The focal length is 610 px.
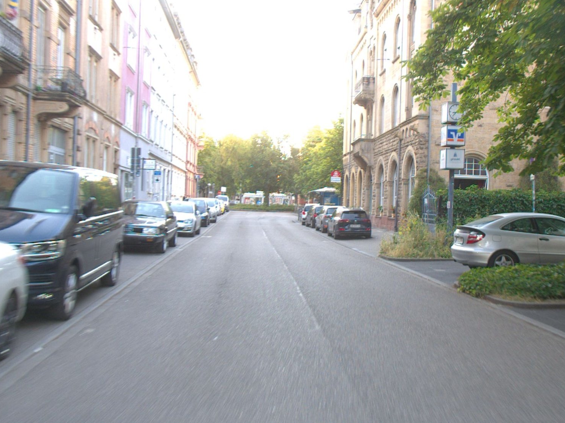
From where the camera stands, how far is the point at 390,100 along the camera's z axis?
114 feet

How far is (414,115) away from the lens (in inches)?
1148

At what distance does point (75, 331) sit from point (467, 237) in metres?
9.35

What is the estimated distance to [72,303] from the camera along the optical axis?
793 centimetres

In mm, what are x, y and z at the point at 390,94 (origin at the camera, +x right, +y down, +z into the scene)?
(6148, -6349, 34584)

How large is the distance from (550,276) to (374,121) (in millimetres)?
28942

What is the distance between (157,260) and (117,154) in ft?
64.0

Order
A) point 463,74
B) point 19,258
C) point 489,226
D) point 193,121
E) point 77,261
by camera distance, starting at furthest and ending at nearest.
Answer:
point 193,121 > point 489,226 > point 463,74 > point 77,261 > point 19,258

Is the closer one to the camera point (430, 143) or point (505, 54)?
point (505, 54)

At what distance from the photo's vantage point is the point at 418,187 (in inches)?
1112

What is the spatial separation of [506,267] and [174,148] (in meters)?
49.6

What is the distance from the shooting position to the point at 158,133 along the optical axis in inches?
1873

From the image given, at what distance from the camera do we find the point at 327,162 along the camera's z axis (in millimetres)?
68087

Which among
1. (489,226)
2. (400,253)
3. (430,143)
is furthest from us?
(430,143)

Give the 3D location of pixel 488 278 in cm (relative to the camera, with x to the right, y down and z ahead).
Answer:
(366, 114, 1080)

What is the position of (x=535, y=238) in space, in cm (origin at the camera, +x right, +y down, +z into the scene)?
(561, 57, 1344)

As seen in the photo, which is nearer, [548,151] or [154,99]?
[548,151]

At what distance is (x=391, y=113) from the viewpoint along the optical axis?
1354 inches

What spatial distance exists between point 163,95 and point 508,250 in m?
40.6

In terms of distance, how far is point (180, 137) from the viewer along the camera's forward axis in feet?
204

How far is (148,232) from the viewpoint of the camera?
16.8 metres

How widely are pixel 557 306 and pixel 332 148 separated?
59.8 meters

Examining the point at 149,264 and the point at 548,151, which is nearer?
the point at 548,151
